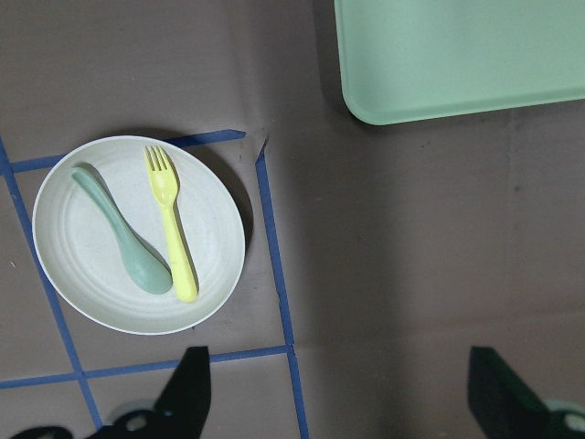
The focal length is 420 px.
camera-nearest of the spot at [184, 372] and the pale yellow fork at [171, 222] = the spot at [184, 372]
